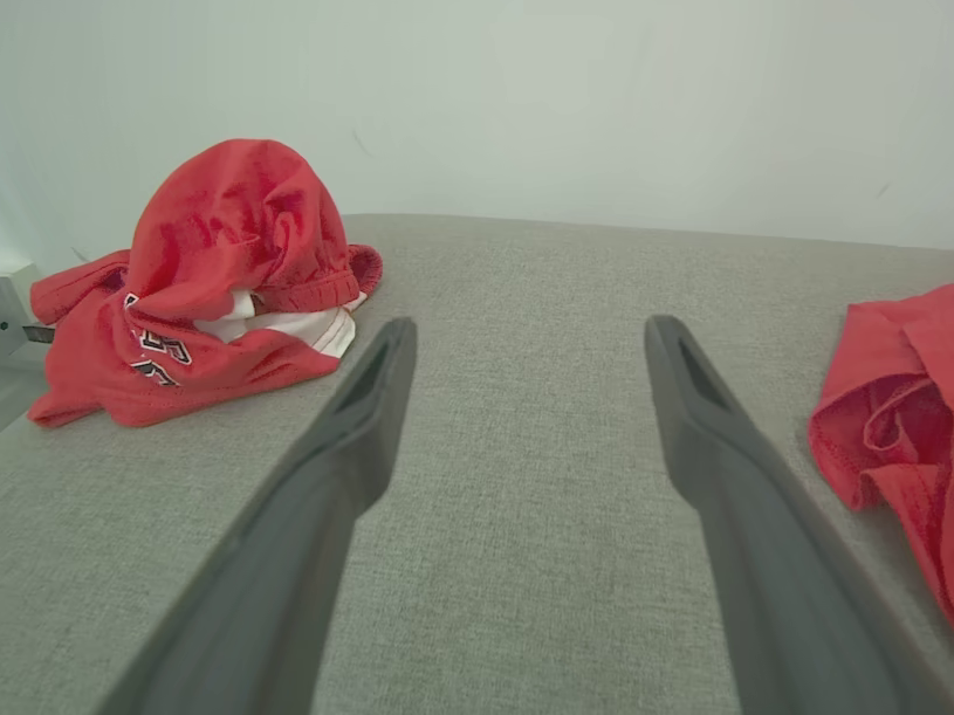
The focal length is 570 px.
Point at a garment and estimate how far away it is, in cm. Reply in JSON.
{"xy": [203, 318], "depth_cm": 25.9}
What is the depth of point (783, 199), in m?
0.626
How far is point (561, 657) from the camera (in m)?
0.191
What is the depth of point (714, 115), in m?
0.596
